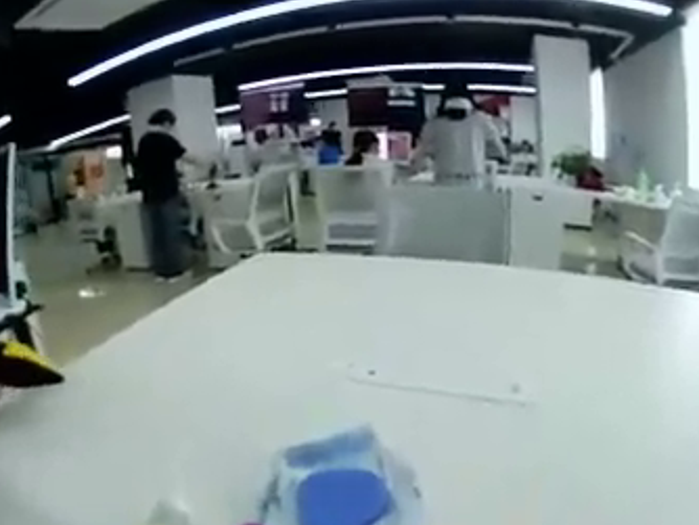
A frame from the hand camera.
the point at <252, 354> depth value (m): 0.65
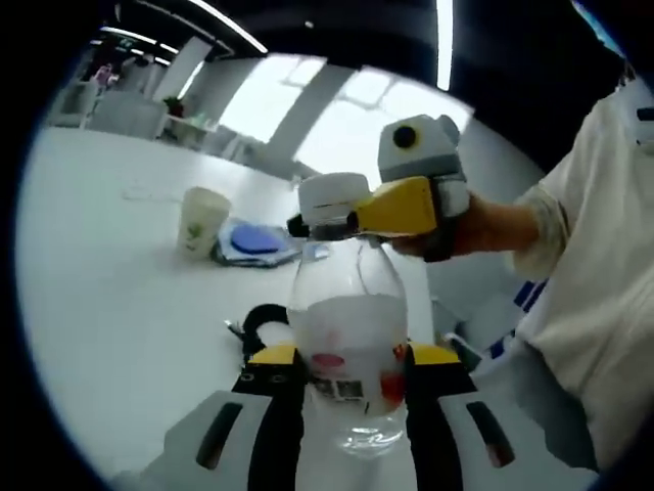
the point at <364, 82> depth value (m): 2.30
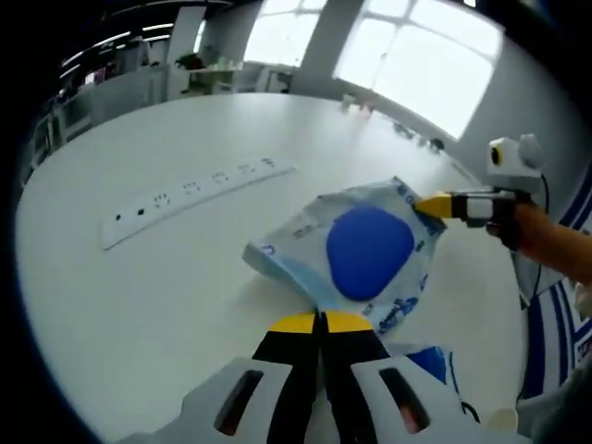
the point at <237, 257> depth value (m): 0.17
